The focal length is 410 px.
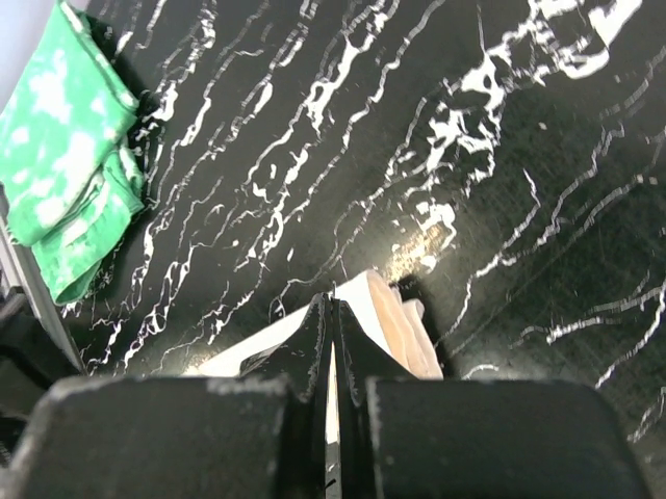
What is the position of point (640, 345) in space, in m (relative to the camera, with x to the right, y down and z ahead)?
(0.145, 0.044, 0.193)

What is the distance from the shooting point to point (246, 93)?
1.130 ft

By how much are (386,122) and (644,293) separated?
6.92 inches

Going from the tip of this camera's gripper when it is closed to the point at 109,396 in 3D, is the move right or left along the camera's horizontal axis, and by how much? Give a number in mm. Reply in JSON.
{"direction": "left", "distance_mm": 17}

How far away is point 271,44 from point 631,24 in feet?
0.809

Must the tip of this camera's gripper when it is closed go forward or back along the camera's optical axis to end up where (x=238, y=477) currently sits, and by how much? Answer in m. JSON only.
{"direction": "back", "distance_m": 0.109}

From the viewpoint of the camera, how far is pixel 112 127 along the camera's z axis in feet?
1.319

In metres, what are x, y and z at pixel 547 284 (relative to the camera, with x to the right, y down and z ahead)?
(0.112, 0.016, 0.215)

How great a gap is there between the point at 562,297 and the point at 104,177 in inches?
16.63

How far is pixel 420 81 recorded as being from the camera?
26.1 cm

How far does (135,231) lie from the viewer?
41.8cm

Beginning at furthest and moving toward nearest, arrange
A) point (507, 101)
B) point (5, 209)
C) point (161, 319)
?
point (5, 209) → point (161, 319) → point (507, 101)

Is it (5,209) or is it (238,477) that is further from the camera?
(5,209)

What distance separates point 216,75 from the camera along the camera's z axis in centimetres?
36.5

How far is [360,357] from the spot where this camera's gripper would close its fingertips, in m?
0.059

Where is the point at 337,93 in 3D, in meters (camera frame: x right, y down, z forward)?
(0.000, -0.117, 0.295)

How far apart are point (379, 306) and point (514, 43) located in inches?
6.67

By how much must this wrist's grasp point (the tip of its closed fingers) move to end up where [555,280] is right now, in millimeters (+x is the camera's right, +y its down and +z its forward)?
(117, -6, 65)

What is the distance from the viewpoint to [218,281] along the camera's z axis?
34.8cm

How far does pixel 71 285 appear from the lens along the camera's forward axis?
1.455 feet

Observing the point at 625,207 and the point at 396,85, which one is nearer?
the point at 625,207

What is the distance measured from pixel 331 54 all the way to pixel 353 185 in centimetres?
10.3

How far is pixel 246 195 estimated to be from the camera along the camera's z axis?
1.104 feet

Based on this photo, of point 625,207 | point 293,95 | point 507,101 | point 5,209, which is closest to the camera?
point 625,207

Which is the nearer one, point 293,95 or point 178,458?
point 178,458

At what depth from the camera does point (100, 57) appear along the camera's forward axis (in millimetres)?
434

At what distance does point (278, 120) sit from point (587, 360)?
264 millimetres
